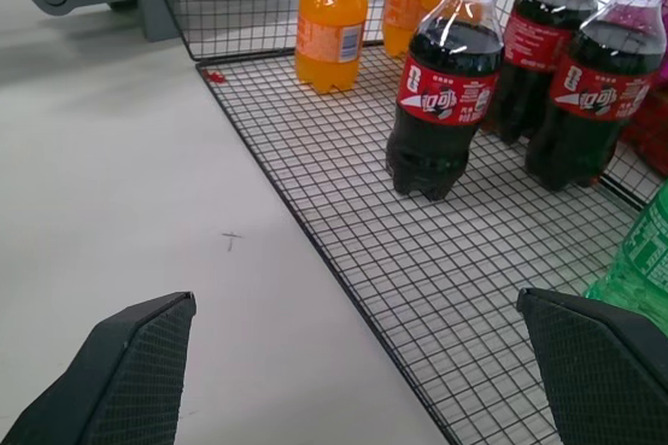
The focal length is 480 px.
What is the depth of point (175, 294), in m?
0.099
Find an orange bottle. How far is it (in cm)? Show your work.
Position in the image: (333, 15)
Endpoints: (296, 38), (361, 43)
Span in pixels = √((361 − 296)² + (43 − 38)²) = 65 px
Actual span ≈ 5.8 cm
Depth = focal length × actual span ÷ span in pixels = 480 × 5.8 ÷ 65 = 42.8 cm
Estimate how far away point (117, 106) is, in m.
0.406
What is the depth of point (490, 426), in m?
0.238
